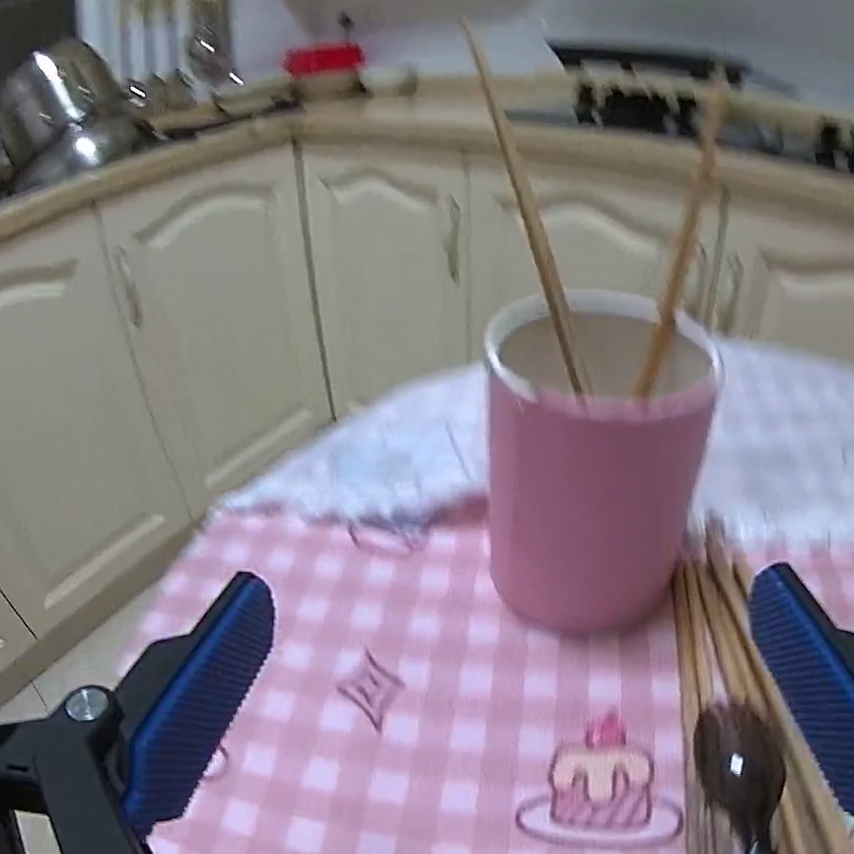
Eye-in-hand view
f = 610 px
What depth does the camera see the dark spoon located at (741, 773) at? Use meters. 0.153
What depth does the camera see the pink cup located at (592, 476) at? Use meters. 0.186
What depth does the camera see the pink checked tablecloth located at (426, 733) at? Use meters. 0.194
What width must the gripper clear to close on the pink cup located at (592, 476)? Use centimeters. 7.4
